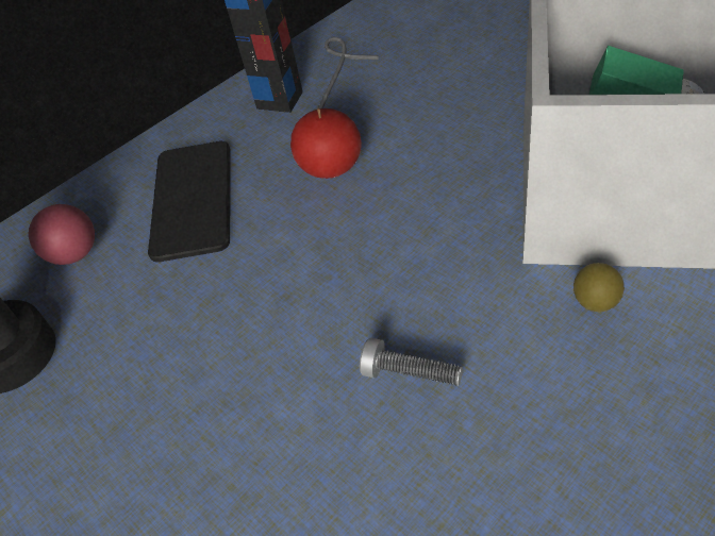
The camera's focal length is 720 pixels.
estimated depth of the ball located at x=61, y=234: 66.4cm
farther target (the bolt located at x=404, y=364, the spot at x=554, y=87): the spot at x=554, y=87
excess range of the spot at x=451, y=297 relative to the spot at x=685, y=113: 13.0cm
